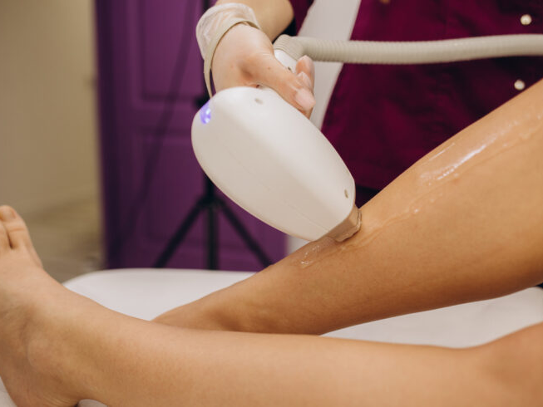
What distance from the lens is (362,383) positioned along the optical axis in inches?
16.0

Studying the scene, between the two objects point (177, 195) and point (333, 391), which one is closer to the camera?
point (333, 391)

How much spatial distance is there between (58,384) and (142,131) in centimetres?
180

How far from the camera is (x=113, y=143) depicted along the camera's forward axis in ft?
7.44

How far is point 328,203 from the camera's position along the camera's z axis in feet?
1.50

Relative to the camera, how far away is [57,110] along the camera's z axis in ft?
10.9

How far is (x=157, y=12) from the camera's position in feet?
6.84

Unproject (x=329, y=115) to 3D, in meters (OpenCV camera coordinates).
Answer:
(0.12, -0.17, 0.95)

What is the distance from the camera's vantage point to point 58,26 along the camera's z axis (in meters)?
3.25

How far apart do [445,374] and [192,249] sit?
193cm

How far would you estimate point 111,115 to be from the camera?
2243 millimetres

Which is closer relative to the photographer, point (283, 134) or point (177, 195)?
point (283, 134)

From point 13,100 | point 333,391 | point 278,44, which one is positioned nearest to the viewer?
point 333,391

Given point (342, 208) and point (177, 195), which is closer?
point (342, 208)

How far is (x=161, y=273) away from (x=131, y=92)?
1.47 meters

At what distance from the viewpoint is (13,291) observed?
650 mm

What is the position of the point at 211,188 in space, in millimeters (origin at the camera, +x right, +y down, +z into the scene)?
(-191, -49, 1562)

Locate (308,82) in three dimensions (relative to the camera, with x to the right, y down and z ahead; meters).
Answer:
(0.04, -0.14, 0.57)

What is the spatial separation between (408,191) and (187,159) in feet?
5.76

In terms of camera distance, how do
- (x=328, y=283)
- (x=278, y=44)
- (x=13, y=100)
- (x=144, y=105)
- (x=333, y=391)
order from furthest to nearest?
(x=13, y=100), (x=144, y=105), (x=278, y=44), (x=328, y=283), (x=333, y=391)

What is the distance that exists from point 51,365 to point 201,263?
5.66ft

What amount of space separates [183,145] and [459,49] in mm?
1572

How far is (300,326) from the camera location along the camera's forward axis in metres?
0.58
